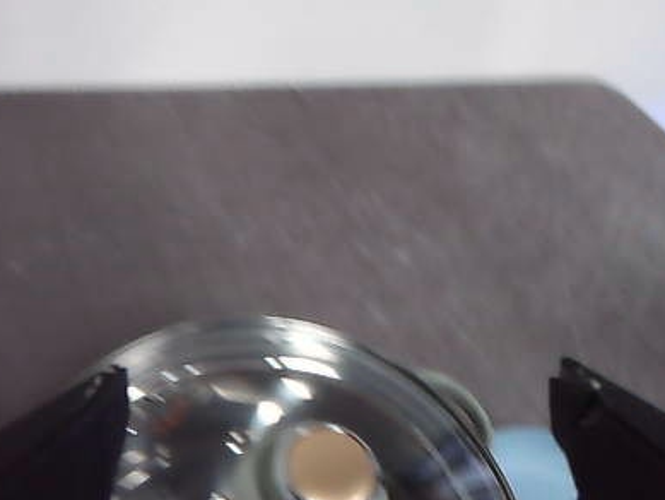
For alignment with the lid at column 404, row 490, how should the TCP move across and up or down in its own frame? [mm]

right 33mm and down 207mm

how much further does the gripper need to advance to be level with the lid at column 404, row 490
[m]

0.229m

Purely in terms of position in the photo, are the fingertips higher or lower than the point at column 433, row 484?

higher

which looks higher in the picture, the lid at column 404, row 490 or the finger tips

the finger tips

